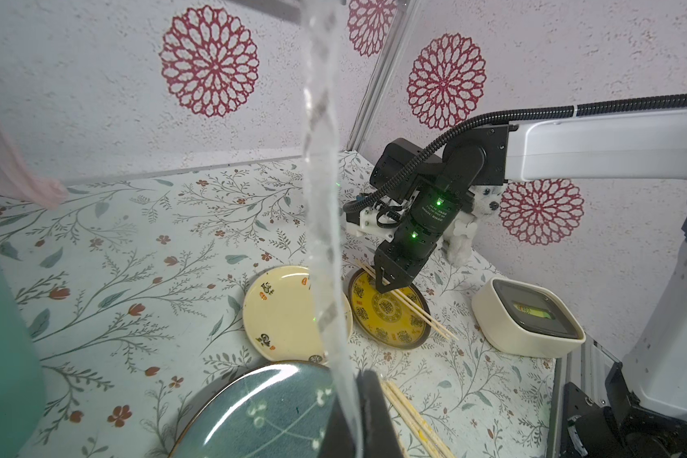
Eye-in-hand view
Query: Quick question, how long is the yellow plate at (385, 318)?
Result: Somewhere around 14 cm.
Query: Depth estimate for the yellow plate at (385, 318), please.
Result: Approximately 44 cm.
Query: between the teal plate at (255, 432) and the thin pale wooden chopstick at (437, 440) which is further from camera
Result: The thin pale wooden chopstick is deeper.
